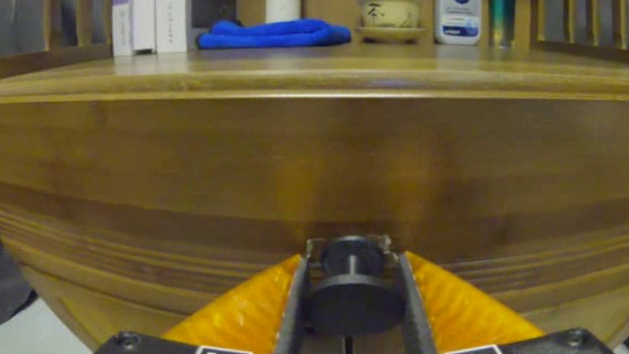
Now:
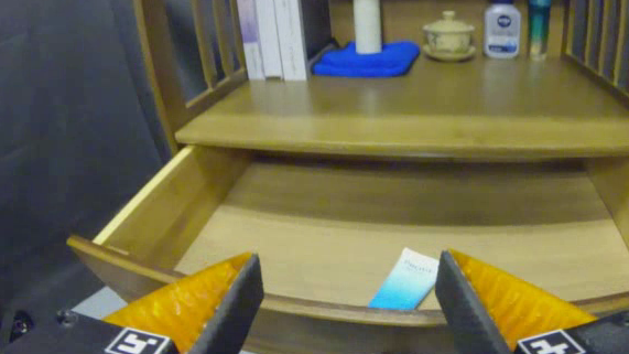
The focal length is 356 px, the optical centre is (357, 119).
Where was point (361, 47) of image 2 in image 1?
[272, 20]
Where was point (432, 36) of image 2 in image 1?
[369, 7]
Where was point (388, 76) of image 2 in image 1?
[302, 47]
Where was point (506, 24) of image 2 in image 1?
[463, 0]
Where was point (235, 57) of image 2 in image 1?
[98, 26]
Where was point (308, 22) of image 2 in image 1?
out of view
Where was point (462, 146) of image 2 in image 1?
[458, 79]
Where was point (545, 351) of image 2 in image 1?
on the gripper
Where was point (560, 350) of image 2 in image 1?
on the gripper
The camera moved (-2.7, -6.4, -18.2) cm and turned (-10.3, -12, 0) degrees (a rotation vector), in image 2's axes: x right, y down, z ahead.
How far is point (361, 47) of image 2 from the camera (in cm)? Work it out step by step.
Same point in image 1: (272, 20)
Lens distortion: too large to triangulate
Depth by eye ≈ 57.1 cm
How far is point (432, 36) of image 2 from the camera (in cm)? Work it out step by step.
Same point in image 1: (369, 7)
Lens distortion: too large to triangulate
Depth by eye ≈ 53.0 cm
